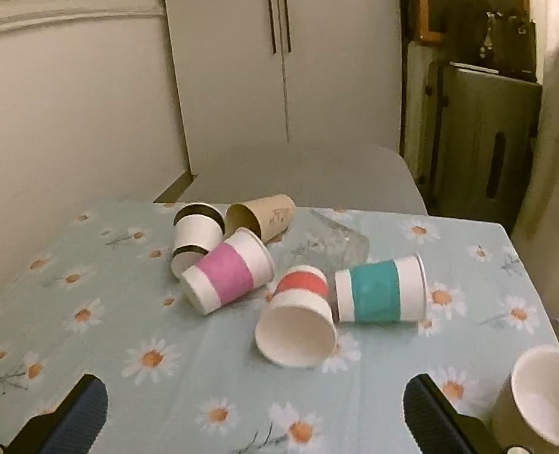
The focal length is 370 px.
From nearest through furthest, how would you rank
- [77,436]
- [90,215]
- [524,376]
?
[77,436]
[524,376]
[90,215]

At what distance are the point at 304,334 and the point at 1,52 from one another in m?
0.98

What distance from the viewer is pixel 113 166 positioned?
1.24 metres

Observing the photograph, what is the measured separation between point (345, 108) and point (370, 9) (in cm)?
46.5

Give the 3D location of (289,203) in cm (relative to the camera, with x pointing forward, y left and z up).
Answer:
(54.0, -1.5, 3.4)

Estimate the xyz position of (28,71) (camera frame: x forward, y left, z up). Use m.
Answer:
(0.777, 0.670, 0.462)

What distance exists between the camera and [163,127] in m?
1.58

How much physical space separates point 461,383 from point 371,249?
23.9cm

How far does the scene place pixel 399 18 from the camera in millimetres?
1288

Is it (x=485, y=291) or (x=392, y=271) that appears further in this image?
(x=485, y=291)

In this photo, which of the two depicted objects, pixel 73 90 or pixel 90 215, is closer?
pixel 90 215

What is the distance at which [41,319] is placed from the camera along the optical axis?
405 mm

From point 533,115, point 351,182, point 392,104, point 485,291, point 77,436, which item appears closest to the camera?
point 77,436

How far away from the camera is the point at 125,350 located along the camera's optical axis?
35.8cm

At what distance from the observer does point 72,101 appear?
0.98 m

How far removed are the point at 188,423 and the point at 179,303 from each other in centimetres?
16.9

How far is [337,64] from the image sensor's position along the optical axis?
1.44m

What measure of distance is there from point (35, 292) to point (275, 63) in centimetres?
135.2

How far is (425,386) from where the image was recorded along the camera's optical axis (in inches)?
3.80

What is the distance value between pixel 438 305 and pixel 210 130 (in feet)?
4.90

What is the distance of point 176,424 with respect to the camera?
0.918 feet

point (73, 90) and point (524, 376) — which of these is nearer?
point (524, 376)

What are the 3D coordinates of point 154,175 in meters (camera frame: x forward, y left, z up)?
(1.541, 0.540, 0.236)
